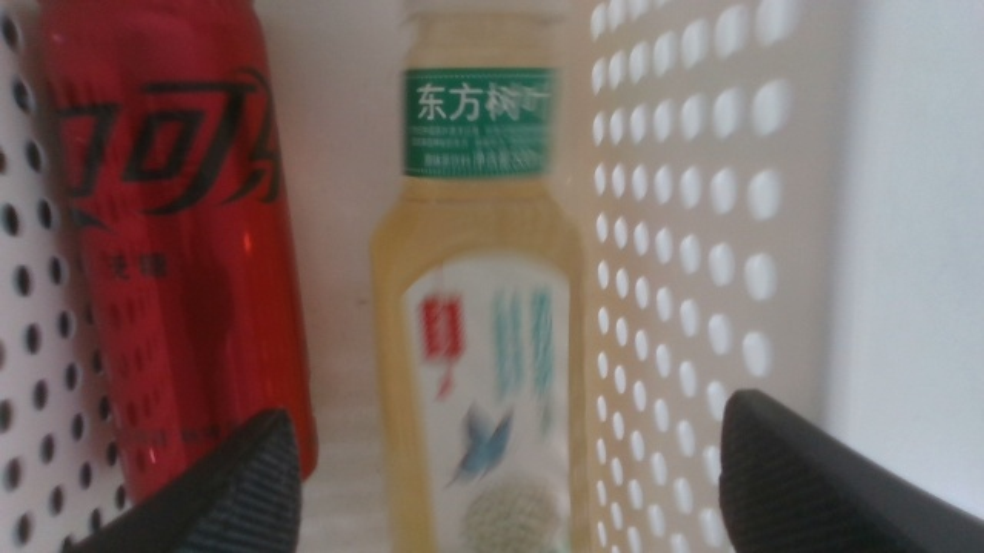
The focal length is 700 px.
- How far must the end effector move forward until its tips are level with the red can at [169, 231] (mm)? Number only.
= 61
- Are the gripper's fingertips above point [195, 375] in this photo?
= no
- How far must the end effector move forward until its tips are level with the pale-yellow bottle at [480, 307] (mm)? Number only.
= 57
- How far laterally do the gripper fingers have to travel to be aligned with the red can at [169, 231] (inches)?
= left by 3.2
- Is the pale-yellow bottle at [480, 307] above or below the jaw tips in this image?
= above
